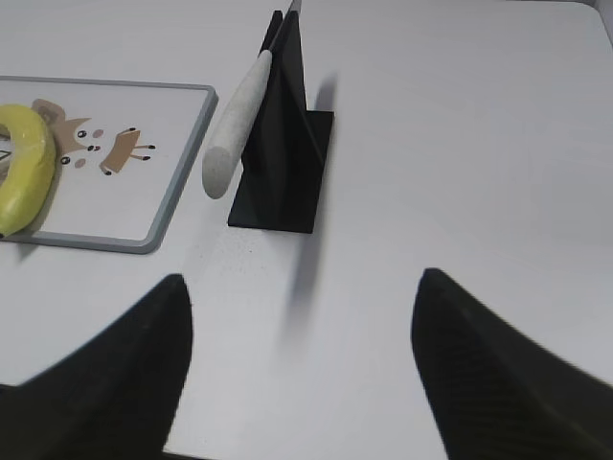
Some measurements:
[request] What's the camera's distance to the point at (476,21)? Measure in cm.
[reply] 58.1
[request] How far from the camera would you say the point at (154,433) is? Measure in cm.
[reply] 8.9
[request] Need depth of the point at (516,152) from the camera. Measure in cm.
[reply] 45.4
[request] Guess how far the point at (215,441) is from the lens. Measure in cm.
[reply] 32.2
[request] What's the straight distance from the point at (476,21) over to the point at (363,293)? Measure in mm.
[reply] 396
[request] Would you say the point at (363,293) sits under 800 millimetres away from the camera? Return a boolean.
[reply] True
